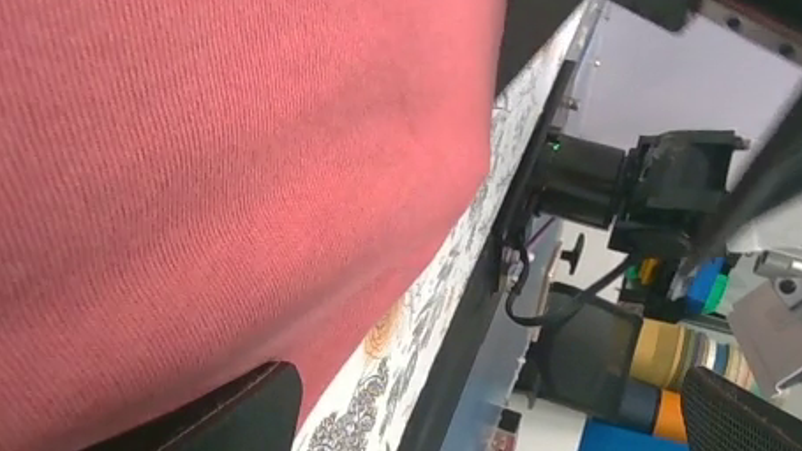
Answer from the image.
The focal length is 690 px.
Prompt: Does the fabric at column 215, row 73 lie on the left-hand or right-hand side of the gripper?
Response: Easy: left.

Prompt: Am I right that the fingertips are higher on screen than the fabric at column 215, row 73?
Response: No.

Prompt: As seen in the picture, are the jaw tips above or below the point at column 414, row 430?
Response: In the picture, the jaw tips are above the point at column 414, row 430.

